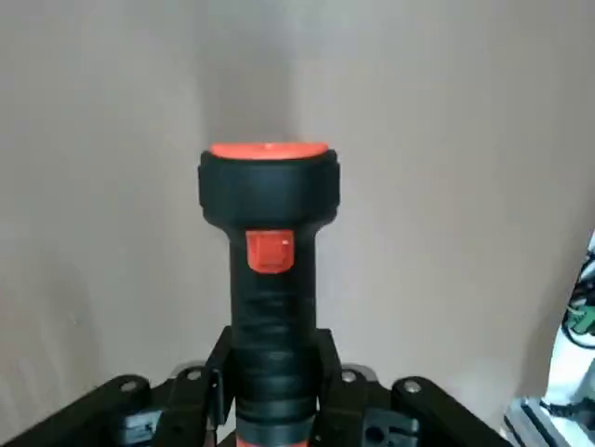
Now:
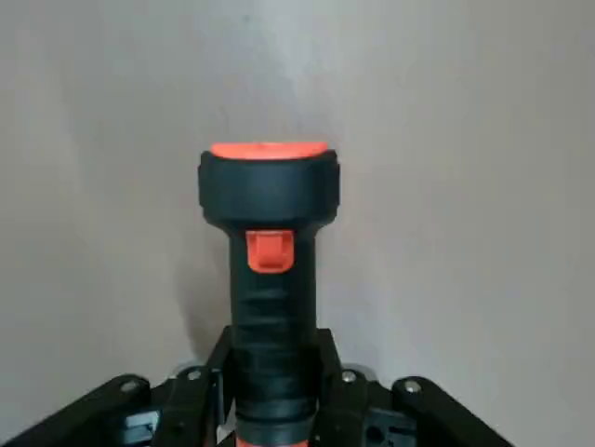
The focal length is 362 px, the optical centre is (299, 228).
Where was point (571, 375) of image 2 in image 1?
[408, 190]
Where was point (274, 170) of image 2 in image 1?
moved
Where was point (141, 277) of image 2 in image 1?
[96, 48]
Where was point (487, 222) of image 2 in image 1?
[366, 55]
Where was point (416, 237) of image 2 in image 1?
[311, 57]
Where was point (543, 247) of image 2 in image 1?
[405, 85]
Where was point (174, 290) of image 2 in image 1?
[121, 64]
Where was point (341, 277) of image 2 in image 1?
[250, 79]
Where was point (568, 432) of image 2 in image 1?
[398, 231]
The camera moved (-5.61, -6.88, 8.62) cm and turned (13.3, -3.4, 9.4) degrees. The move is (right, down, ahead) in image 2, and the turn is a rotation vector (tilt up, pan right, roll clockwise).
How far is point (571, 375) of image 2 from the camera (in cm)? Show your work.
In image 1: (408, 190)
Lens distortion: small
Corrected for the turn = (408, 190) rotated by (-13.3, 3.4, -9.4) degrees = (431, 255)
Disparity in x = 431 - 571 = -140 px
Pixels from centre = 431 - 299 = 132 px
Depth = (focal length * move right - pixels from centre * move ahead) / disparity = (362 * (-5.61) - 132 * 8.62) / (-140) = (-2030.82 - 1137.84) / (-140) = -3168.66 / (-140) = 22.6 cm
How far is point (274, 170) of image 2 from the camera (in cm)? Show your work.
In image 1: it moved, so can't triangulate
Depth by eye: about 10.5 cm
